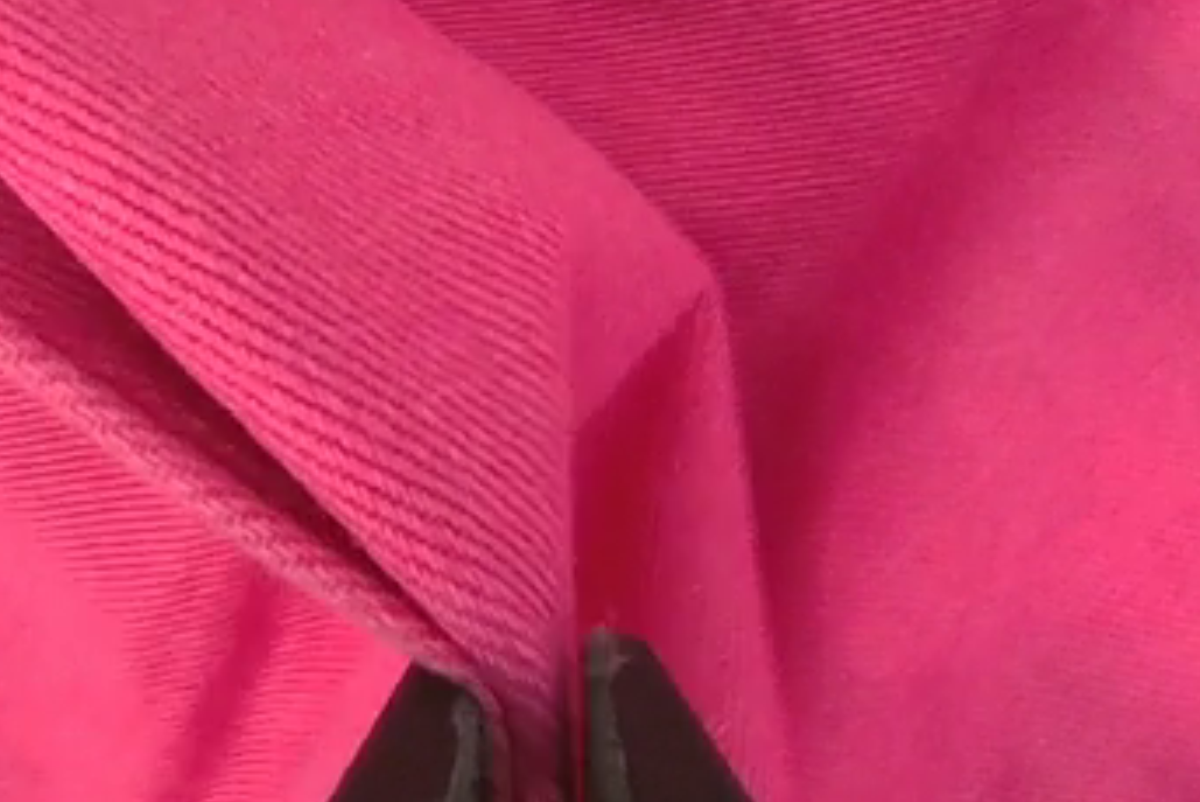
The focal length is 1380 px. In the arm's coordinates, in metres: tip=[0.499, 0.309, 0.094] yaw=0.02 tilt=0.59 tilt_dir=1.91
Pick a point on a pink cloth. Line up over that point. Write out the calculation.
Pink cloth: pixel (264, 33)
Going straight down, the gripper lands at: (535, 714)
Offset right in the picture: about -0.022 m
Offset up in the picture: about 0.050 m
Picture right, in the arm's axes = (cos(yaw), sin(yaw)) = (cos(0.02), sin(0.02)) = (1.000, 0.020)
Picture up, in the arm's axes = (-sin(yaw), cos(yaw)) = (-0.020, 1.000)
Move = offset right * picture right + offset up * picture up = -0.022 * (1.000, 0.020) + 0.050 * (-0.020, 1.000) = (-0.023, 0.050) m
Goal = tip + move = (0.499, 0.309) + (-0.023, 0.050) = (0.476, 0.359) m
Distance to move = sqrt((-0.023)^2 + 0.050^2) = 0.055 m
Lined up before the move (within 0.02 m)? 0.055 >= 0.02, so no
